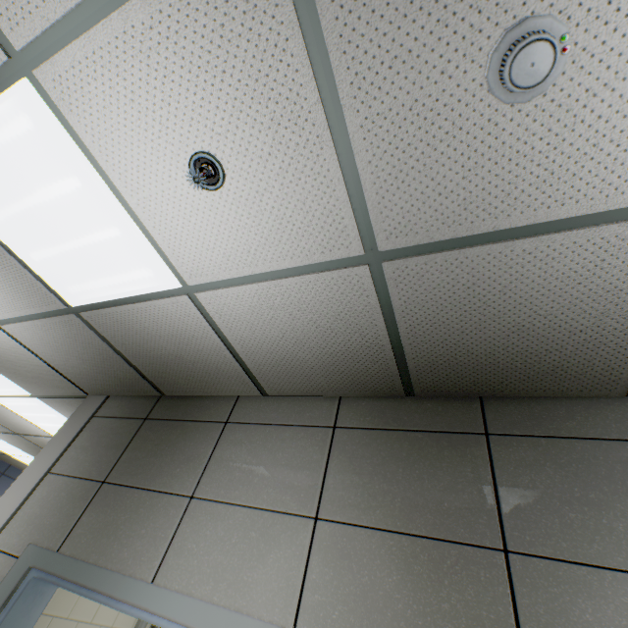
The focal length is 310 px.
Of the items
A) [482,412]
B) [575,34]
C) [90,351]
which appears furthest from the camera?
[90,351]

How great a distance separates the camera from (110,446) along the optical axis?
8.01 ft

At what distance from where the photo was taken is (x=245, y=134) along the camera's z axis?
42.0 inches

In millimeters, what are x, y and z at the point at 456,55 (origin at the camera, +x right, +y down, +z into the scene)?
(370, -670, 813)

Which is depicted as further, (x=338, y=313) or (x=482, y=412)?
(x=482, y=412)

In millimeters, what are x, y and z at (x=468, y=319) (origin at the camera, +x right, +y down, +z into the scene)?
(679, 24, 1379)

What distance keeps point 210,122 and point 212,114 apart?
0.03m

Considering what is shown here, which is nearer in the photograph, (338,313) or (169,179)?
(169,179)

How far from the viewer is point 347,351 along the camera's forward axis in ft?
5.63

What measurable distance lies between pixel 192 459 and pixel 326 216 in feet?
5.95

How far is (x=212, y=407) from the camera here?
7.80 ft

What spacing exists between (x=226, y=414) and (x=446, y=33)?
2285mm

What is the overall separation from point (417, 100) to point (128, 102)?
3.16ft

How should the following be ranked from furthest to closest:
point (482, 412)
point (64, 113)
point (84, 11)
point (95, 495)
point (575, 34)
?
1. point (95, 495)
2. point (482, 412)
3. point (64, 113)
4. point (84, 11)
5. point (575, 34)

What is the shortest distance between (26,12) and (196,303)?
47.2 inches

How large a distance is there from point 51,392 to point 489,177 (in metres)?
4.13

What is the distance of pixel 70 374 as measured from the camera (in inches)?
110

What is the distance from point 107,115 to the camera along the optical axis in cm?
113

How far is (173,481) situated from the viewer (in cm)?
201

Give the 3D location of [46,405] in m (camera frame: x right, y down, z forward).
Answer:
(-3.04, 1.04, 3.57)

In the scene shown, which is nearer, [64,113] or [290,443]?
[64,113]

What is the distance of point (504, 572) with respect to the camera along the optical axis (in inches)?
47.0

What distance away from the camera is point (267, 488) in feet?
5.78
